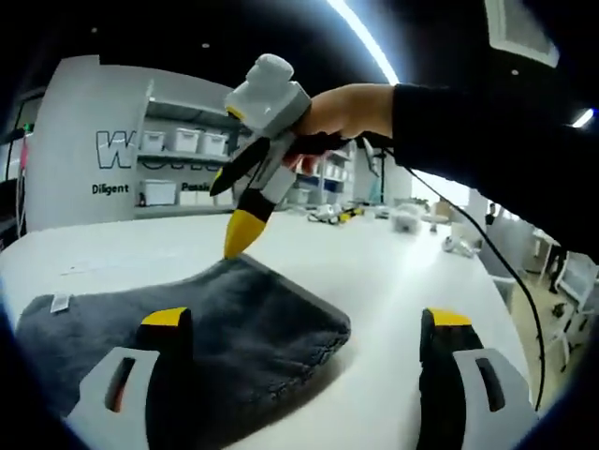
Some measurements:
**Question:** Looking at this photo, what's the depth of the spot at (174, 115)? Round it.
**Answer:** About 1.7 meters

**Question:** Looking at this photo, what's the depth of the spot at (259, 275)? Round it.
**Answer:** About 0.2 meters

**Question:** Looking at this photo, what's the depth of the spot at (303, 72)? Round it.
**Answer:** About 2.3 meters

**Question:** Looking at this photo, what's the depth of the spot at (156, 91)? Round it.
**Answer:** About 1.6 meters

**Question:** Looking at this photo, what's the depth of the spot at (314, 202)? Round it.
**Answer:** About 3.8 meters

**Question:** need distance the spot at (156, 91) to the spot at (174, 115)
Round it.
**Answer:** About 0.6 meters

